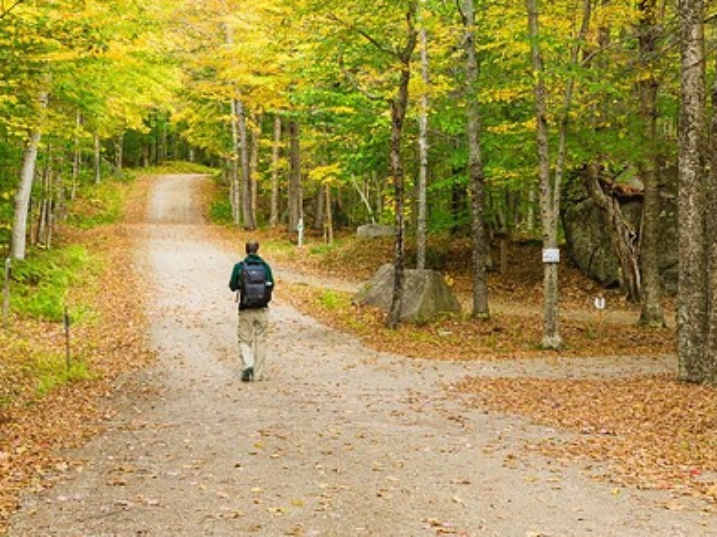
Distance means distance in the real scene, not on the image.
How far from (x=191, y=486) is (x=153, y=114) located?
48.8 metres

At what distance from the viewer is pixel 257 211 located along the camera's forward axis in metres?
42.5

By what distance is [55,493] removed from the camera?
7.42 meters

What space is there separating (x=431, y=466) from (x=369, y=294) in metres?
12.8

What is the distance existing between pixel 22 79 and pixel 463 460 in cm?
1250

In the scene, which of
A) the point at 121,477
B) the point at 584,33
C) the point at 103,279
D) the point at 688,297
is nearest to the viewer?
the point at 121,477

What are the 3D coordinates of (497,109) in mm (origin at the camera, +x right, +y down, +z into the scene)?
(3520, -4058, 21657)

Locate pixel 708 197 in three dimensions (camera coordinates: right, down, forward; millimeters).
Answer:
(5347, -1097, 13257)

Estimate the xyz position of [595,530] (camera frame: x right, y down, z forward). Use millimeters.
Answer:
(1835, 2045, 6698)

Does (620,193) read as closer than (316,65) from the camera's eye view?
No

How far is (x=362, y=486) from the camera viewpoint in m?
7.71

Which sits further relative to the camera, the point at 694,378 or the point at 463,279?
the point at 463,279

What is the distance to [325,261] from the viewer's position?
29.0m

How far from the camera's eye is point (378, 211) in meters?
36.6

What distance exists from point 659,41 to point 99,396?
556 inches

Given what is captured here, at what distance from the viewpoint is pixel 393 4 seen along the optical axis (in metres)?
16.2

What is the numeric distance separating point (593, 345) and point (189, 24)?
18.4 m

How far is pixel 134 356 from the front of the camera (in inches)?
613

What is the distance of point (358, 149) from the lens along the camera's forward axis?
26242 millimetres

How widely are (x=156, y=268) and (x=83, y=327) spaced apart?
8276 mm

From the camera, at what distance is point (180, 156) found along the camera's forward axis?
227ft

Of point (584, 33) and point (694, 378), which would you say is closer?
point (694, 378)

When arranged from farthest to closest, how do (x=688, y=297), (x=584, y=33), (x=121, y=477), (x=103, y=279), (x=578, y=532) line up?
(x=103, y=279), (x=584, y=33), (x=688, y=297), (x=121, y=477), (x=578, y=532)
